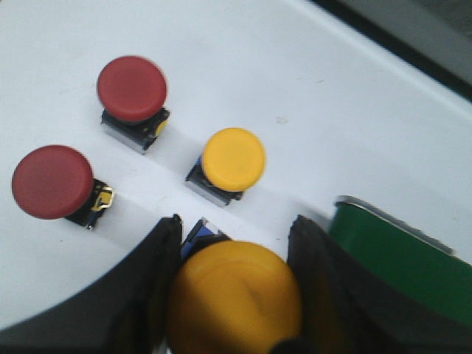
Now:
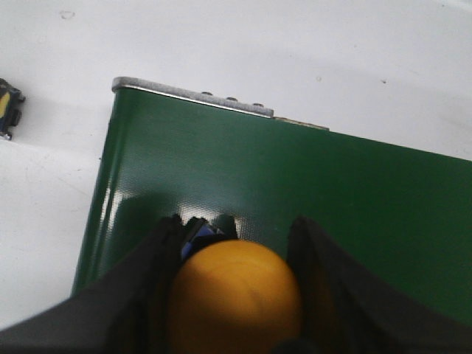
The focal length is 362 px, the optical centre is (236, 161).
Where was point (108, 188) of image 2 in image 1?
hidden
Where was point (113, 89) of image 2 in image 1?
[337, 203]
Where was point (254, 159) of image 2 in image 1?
[434, 287]
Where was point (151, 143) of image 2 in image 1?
[362, 252]
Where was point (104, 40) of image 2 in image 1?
[299, 147]
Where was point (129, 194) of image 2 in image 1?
hidden
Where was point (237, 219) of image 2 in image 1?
hidden
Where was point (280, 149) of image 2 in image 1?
[454, 283]
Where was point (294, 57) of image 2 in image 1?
[438, 194]
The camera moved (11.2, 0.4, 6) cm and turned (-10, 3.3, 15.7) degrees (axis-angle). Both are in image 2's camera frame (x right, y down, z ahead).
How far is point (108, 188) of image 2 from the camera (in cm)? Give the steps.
Same point in image 1: hidden, so can't triangulate
Depth by eye ≈ 16.9 cm
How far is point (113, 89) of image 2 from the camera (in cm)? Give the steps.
Same point in image 1: (337, 203)
Lens distortion: small
Without the rotation = (337, 203) rotated by (10, -3.3, -15.7) degrees = (314, 115)
Parallax in x = 314 − 113 = 201 px
Pixels from centre = 314 − 236 = 78 px
Depth = (focal length × move right − pixels from centre × move ahead) / parallax = (362 × 11.2 − 78 × 6) / 201 = (4054.4 − 468) / 201 = 3586.4 / 201 = 17.8 cm
